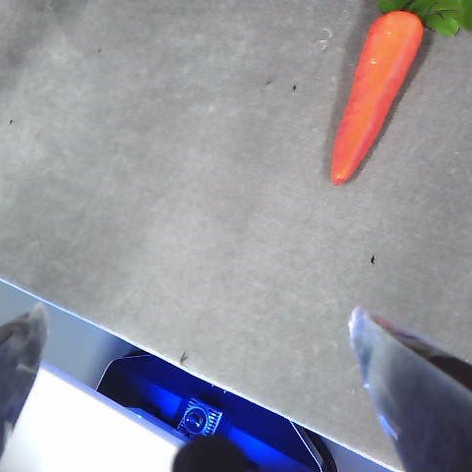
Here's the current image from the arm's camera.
- How far from the tips of my gripper is the carrot at (394, 36)? (Unit: cm) Number only.
= 30.9
